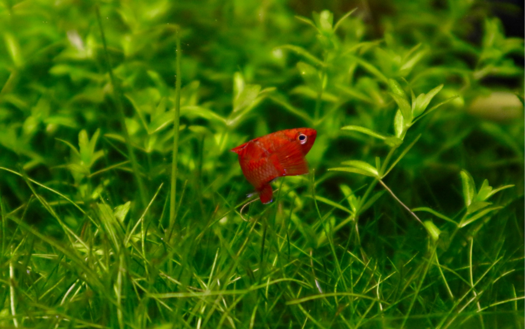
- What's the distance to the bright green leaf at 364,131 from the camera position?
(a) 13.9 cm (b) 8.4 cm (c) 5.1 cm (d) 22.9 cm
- (d)
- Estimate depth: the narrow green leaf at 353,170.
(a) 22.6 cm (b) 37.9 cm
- (a)
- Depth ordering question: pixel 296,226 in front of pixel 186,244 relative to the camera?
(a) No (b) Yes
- (a)
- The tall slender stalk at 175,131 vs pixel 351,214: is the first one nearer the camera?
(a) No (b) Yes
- (b)
